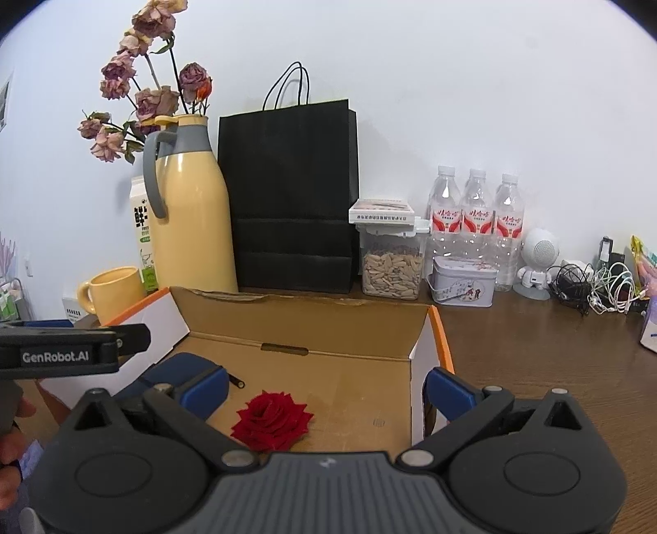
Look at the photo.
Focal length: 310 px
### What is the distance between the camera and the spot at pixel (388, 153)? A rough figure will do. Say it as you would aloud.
Five hundred thirty-four millimetres

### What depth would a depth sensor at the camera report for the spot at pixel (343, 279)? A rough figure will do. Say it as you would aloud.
Five hundred nineteen millimetres

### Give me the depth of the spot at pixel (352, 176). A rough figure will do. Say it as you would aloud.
Four hundred seventy-four millimetres

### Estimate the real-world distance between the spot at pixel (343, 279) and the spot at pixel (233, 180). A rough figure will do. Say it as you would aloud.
Two hundred seventy millimetres

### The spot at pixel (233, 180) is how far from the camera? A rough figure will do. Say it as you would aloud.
Five hundred thirteen millimetres

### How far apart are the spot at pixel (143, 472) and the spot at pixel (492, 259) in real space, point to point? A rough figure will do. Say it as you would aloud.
Five hundred eighty-seven millimetres

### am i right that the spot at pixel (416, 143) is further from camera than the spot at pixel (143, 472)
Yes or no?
Yes

